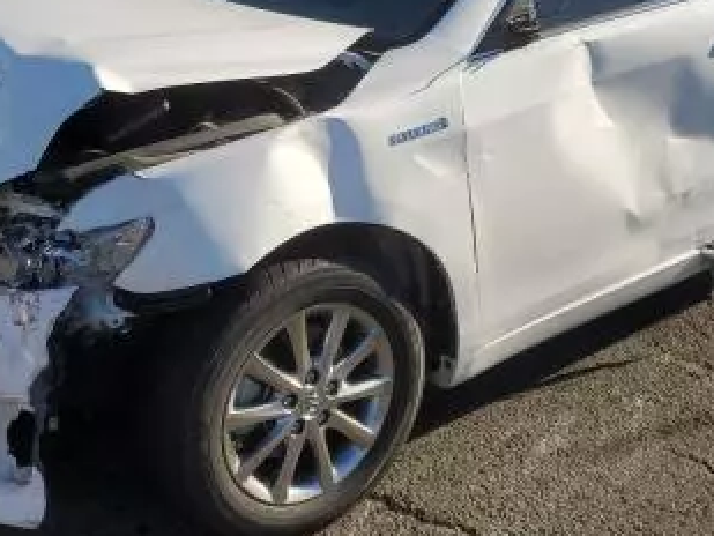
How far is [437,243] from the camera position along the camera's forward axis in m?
3.06

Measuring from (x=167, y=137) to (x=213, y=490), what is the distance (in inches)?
34.3

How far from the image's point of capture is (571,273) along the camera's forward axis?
3.42 meters

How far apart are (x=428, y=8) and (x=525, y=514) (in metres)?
1.39

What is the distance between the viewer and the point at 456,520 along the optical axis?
3.15 meters

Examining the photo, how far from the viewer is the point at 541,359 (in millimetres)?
3948

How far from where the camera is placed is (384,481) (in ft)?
10.9

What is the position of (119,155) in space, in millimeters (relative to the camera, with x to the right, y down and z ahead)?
(-558, -264, 2795)

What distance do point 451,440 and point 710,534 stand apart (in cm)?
79

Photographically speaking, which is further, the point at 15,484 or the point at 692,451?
the point at 692,451

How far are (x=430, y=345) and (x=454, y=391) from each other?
0.53m

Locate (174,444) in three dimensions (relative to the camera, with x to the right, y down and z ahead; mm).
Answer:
(-421, 406, 2800)

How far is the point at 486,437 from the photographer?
11.5ft

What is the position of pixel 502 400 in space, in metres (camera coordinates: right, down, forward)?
(0.45, 0.41, 3.71)

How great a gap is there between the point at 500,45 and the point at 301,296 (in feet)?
2.94

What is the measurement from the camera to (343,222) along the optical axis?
287cm

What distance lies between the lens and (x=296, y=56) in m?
2.95

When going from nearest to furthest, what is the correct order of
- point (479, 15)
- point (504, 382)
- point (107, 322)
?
point (107, 322) < point (479, 15) < point (504, 382)

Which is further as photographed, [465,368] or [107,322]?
[465,368]

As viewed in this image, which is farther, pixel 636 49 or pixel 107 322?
pixel 636 49

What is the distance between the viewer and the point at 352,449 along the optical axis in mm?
3165

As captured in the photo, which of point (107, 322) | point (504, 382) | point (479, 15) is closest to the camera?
point (107, 322)

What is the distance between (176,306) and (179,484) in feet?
1.50
